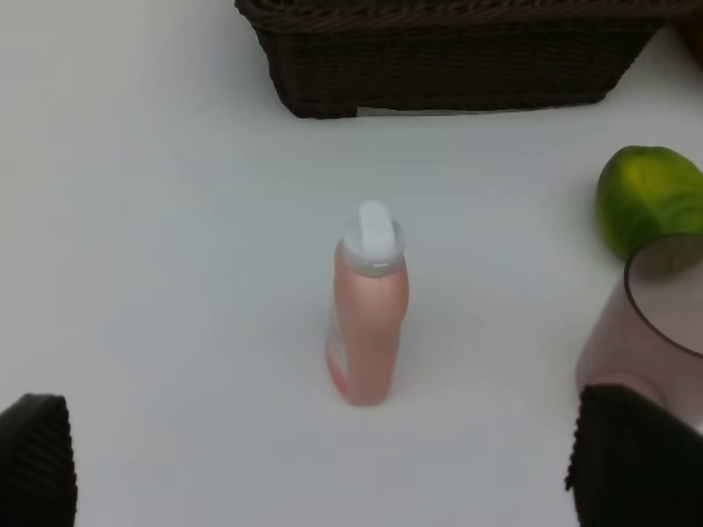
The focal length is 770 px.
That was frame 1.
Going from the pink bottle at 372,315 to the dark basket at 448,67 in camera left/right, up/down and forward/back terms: 0.063 m right, 0.141 m up and 0.155 m forward.
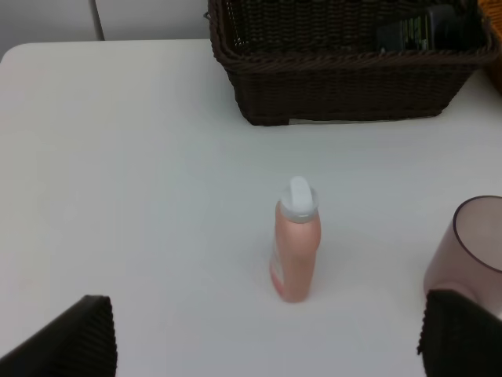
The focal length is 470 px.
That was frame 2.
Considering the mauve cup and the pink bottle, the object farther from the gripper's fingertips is the mauve cup.
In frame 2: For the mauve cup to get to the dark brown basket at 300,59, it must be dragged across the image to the left.
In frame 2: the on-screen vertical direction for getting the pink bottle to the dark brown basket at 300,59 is up
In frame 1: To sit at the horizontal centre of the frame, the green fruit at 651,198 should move left.
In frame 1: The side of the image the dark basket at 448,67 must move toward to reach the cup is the right.
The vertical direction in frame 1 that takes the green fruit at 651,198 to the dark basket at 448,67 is up.
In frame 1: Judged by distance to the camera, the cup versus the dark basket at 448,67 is closer.
